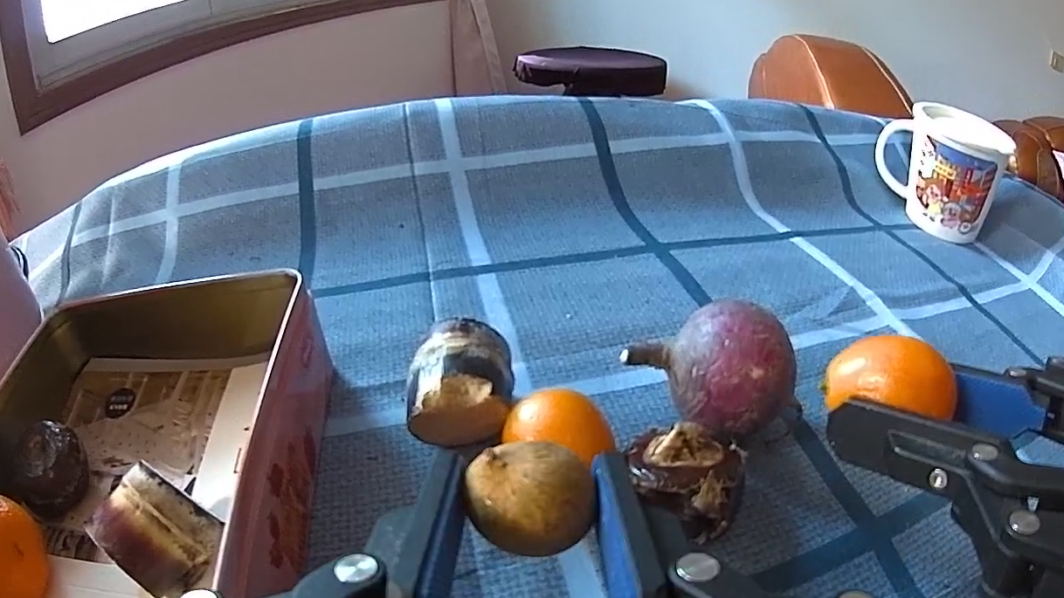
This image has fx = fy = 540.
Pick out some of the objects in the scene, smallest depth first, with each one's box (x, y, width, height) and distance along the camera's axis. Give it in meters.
dark brown water chestnut: [625, 422, 120, 123], 0.153 m
purple round radish: [621, 299, 175, 138], 0.167 m
white printed mug: [875, 102, 140, 142], 0.295 m
purple round stool: [515, 46, 152, 51], 1.806 m

